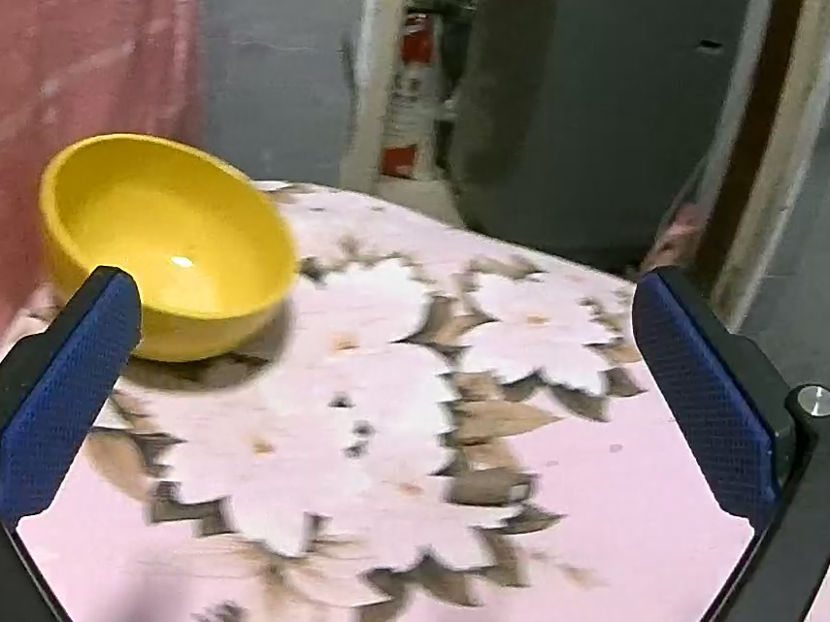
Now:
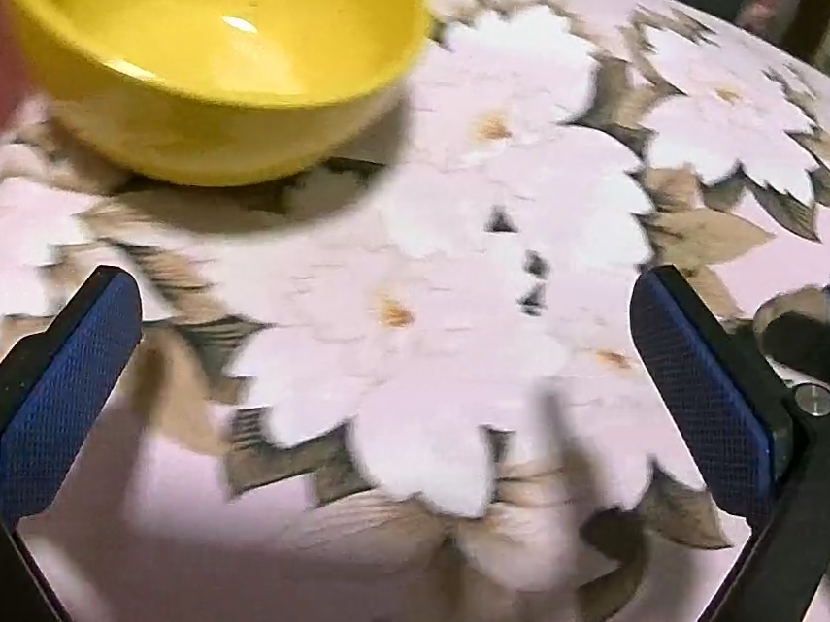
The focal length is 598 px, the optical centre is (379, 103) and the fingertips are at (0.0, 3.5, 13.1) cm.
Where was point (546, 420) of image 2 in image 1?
[351, 515]
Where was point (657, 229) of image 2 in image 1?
[458, 412]
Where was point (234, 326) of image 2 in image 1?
[162, 438]
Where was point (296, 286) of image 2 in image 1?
[201, 423]
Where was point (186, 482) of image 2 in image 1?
[123, 512]
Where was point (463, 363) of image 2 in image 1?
[302, 477]
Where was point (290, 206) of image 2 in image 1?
[203, 379]
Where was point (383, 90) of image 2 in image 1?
[267, 309]
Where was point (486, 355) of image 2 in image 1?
[317, 475]
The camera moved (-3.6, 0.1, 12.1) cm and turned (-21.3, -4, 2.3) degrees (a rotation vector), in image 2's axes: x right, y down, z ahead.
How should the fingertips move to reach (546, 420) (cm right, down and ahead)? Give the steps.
Match in image 1: (351, 515)
Lens distortion: too large to triangulate
Estimated depth: about 14.5 cm
Right of the camera: about 4.6 cm
Down from the camera: about 8.9 cm
Offset = (right, down, depth) - fingertips = (4.6, 8.9, 14.5) - (0.0, 3.5, 13.1) = (4.6, 5.4, 1.4) cm
Between the fingers? no
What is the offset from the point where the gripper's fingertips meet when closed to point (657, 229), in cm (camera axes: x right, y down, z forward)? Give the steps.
Match in image 1: (458, 412)
Lens distortion: too large to triangulate
Estimated depth: about 20.6 cm
Right of the camera: about 10.5 cm
Down from the camera: about 4.8 cm
Offset = (right, down, depth) - fingertips = (10.5, 4.8, 20.6) - (0.0, 3.5, 13.1) = (10.5, 1.3, 7.5) cm
Between the fingers? no
